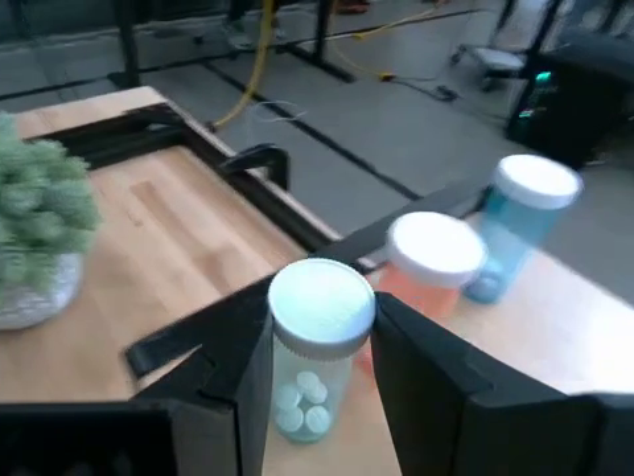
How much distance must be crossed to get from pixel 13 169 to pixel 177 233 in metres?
0.17

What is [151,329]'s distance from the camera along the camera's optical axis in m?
0.33

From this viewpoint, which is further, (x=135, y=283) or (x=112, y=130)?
(x=112, y=130)

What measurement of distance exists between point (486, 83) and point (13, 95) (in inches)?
119.24

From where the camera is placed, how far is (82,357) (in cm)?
30.2

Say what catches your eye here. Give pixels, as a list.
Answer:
- shelf [593,336]

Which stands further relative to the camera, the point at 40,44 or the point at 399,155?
the point at 40,44

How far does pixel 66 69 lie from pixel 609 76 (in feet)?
9.93

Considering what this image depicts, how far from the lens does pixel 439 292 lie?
0.13m

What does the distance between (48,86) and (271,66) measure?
4.608 ft

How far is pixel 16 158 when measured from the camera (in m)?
0.26

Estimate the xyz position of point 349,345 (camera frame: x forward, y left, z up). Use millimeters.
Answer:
(96, -7, -24)

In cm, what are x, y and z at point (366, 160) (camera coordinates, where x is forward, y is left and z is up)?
(214.5, -23.9, 38.2)

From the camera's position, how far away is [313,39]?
332.6cm

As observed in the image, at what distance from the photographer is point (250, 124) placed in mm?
2276

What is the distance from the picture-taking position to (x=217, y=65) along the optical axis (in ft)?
9.34

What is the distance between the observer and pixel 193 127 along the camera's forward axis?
53.2cm

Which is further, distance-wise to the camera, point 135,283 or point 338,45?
point 338,45
